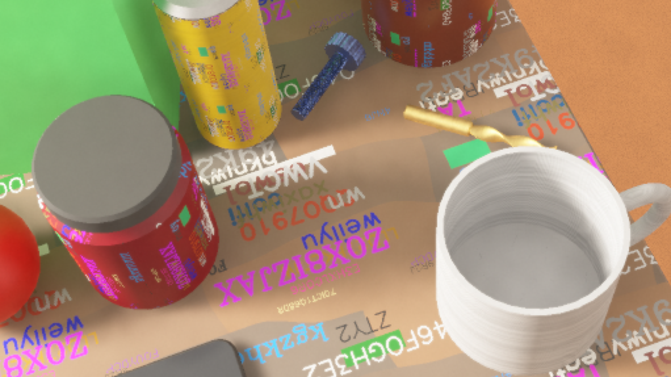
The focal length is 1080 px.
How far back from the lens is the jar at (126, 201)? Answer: Approximately 51.1 centimetres.
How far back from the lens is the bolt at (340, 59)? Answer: Approximately 65.3 centimetres.
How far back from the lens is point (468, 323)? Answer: Approximately 53.6 centimetres.
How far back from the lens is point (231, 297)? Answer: Approximately 60.0 centimetres.
